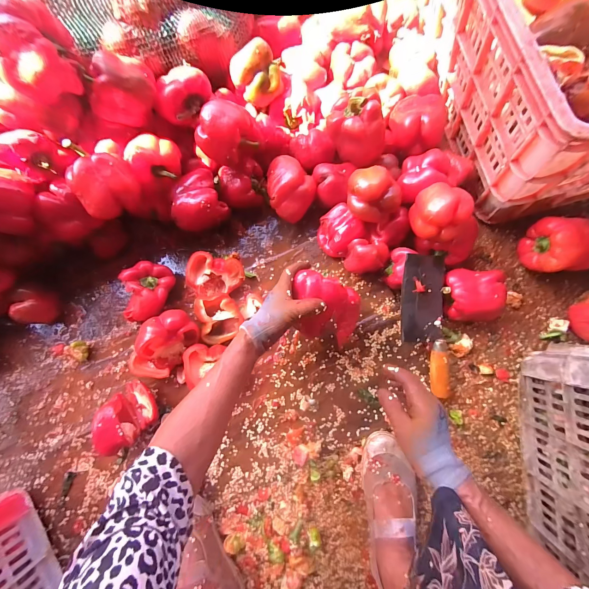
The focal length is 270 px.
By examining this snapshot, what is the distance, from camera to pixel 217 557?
0.45m

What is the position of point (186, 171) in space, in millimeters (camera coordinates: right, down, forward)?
(-215, -246, 545)

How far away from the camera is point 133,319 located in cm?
51.2

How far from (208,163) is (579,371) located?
69.7 centimetres

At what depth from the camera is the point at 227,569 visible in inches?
17.55

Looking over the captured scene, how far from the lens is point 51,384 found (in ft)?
1.79

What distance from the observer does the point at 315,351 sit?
1.735 ft

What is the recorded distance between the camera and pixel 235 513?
0.49m

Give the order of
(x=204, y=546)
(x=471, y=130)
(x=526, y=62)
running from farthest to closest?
(x=471, y=130), (x=204, y=546), (x=526, y=62)

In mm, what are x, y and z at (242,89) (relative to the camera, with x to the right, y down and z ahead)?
(-101, -396, 527)

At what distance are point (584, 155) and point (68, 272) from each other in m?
0.88

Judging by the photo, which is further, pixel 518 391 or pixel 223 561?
pixel 518 391

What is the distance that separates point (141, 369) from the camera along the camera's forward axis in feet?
1.65

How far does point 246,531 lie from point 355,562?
0.652 ft

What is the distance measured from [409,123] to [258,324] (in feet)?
1.45

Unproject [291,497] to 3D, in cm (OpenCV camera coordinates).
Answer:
(-0.5, 37.0, 49.7)

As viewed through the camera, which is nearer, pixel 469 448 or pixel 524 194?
pixel 524 194

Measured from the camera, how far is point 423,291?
47.5cm

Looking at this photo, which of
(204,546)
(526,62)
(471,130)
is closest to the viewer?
(526,62)

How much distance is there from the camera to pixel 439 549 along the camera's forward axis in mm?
280

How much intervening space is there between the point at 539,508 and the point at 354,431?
1.035 ft

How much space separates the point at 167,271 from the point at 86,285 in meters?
0.21

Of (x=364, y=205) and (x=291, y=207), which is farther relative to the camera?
(x=291, y=207)
